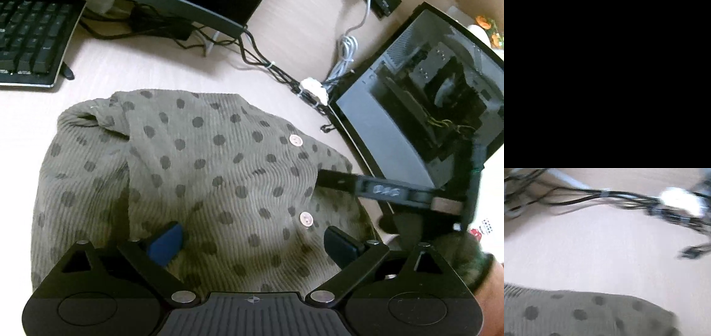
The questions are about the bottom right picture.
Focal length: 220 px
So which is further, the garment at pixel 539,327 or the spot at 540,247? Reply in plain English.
The spot at 540,247 is deeper.
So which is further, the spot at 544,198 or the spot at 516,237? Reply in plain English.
The spot at 544,198 is deeper.
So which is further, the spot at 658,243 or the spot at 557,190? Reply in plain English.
The spot at 557,190 is deeper.
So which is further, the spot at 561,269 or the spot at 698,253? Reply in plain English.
The spot at 698,253 is deeper.
